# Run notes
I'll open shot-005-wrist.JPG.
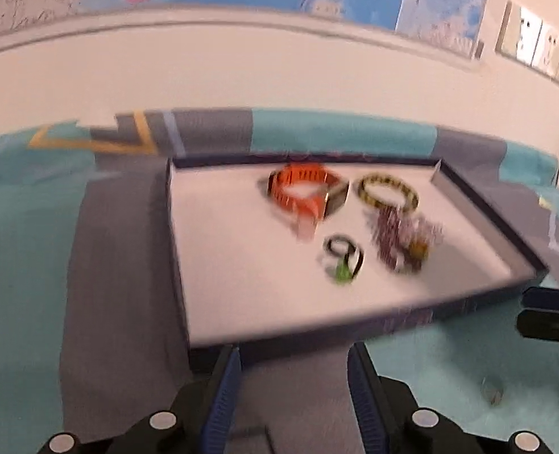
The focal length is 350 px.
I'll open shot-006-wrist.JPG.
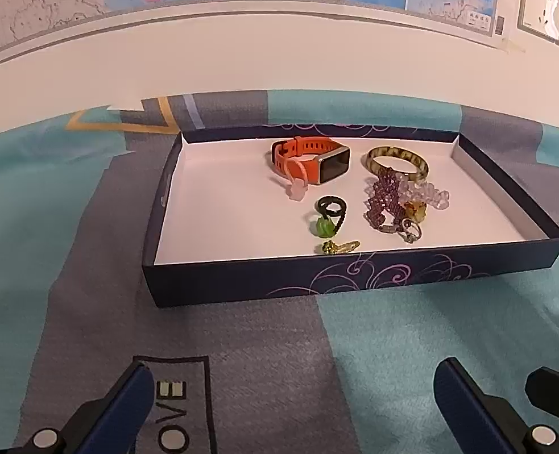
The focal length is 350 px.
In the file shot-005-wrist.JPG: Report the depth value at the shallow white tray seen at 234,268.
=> Close to 0.233 meters.
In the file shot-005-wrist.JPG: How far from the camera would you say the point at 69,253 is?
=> 0.222 meters, roughly.
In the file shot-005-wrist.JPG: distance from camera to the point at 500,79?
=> It's about 0.420 meters away.
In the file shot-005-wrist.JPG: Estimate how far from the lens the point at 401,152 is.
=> 0.430 meters or so.
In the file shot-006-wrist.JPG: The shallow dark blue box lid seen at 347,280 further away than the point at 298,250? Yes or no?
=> No.
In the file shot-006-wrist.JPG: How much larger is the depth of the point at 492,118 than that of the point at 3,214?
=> The gap is 0.143 meters.
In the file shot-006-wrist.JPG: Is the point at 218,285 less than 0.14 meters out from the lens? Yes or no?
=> No.
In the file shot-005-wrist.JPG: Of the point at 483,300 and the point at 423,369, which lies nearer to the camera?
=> Going with the point at 423,369.
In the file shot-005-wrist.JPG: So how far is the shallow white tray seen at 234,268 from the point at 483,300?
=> It comes to 0.181 meters.
